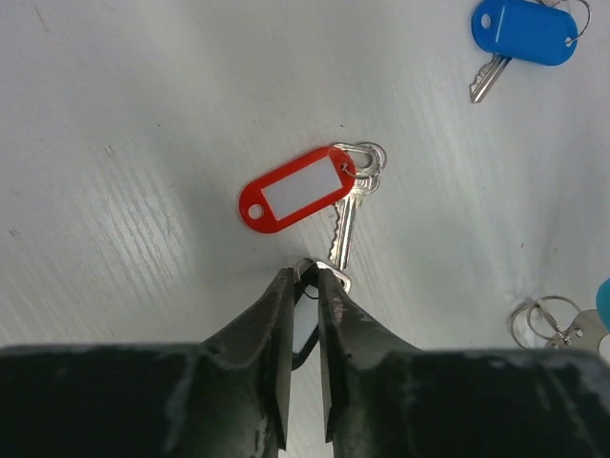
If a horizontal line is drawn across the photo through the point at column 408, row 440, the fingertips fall above it.
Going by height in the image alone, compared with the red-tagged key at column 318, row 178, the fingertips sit lower.
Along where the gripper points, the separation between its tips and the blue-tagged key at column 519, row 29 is 7.8 centimeters.
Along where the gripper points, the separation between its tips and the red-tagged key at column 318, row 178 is 2.7 centimeters.
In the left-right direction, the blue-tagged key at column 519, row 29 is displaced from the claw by 8.9 centimeters right.
